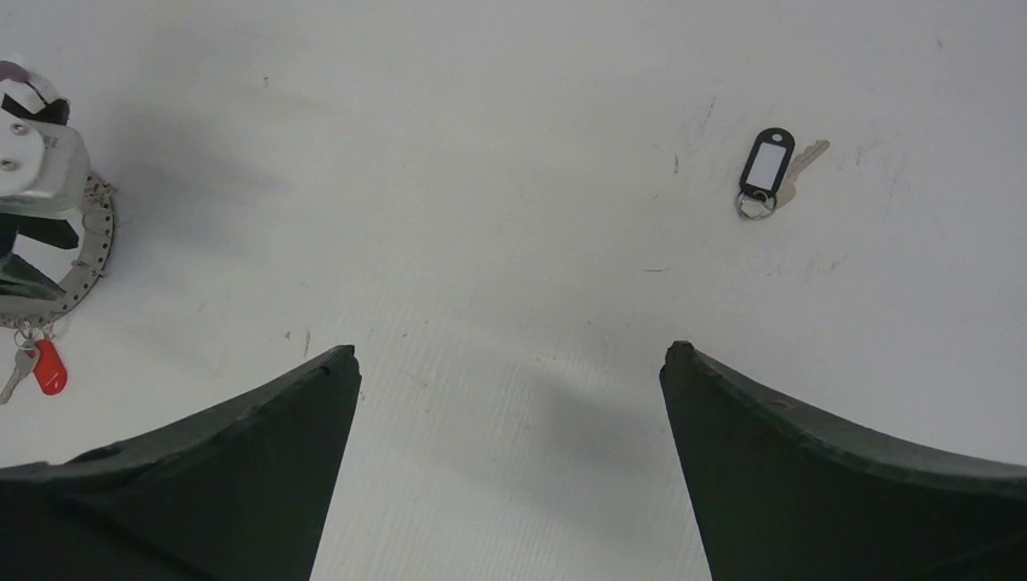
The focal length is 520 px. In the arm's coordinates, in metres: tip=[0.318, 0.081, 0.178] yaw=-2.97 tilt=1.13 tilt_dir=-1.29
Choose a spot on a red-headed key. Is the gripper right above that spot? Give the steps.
Red-headed key: pixel (51, 374)
Spot straight below the gripper: (577, 389)
Gap right in the picture ~ -0.400 m
Gap up in the picture ~ 0.019 m
Picture right, in the arm's axes = (cos(yaw), sin(yaw)) = (cos(-2.97), sin(-2.97)) = (-0.985, -0.171)
Picture up, in the arm's axes = (-sin(yaw), cos(yaw)) = (0.171, -0.985)
Move = gap right * picture right + gap up * picture up = -0.400 * (-0.985, -0.171) + 0.019 * (0.171, -0.985) = (0.397, 0.050) m
Target = tip + move = (0.318, 0.081) + (0.397, 0.050) = (0.715, 0.131) m
Distance to move = sqrt(0.397**2 + 0.050**2) = 0.400 m
Lined up (within 0.02 m)? 0.400 >= 0.02, so no
